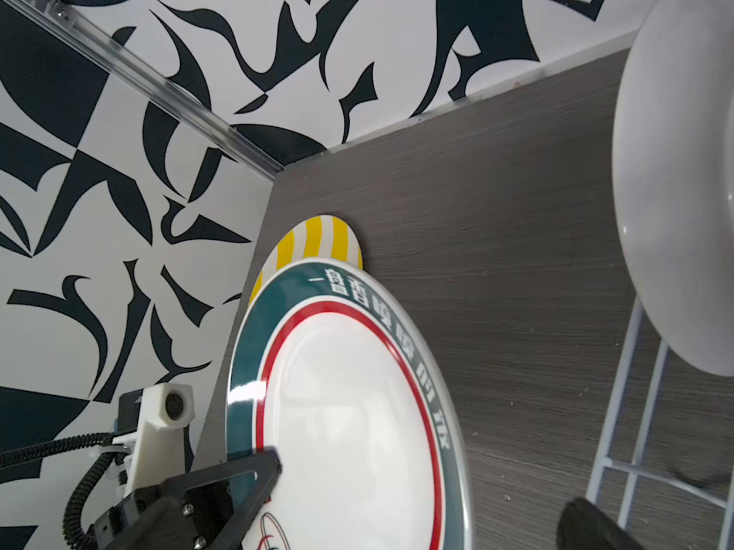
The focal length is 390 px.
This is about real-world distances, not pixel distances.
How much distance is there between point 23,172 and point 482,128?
0.62 m

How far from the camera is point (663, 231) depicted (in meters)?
0.17

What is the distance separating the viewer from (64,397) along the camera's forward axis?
58.8 centimetres

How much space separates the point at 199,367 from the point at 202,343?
41 mm

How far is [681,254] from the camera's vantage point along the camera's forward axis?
0.17m

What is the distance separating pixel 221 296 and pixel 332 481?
0.60 metres

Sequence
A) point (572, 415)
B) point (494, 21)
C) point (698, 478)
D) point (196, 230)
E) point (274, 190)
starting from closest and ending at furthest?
1. point (698, 478)
2. point (572, 415)
3. point (494, 21)
4. point (196, 230)
5. point (274, 190)

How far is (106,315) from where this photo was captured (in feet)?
2.08

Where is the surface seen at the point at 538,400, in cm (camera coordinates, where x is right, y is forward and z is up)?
(14.5, 32.4, -10.0)

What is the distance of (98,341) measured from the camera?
62.2cm

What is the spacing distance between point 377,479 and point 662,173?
7.53 inches

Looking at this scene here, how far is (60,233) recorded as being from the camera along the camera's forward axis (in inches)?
23.46

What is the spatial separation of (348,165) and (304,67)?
143 mm

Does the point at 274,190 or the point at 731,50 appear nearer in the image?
the point at 731,50

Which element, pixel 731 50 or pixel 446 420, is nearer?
pixel 446 420

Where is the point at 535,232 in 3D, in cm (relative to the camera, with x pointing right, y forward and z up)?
(16.5, 38.2, 3.8)

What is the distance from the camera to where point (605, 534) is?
0.07m

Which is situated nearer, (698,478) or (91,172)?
(698,478)

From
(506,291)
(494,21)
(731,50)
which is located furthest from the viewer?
(494,21)

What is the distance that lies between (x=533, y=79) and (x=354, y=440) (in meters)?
0.44

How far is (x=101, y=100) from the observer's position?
0.64 meters

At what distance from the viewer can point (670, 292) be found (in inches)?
6.75

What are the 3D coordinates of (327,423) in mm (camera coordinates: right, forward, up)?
(-24, 236, -84)
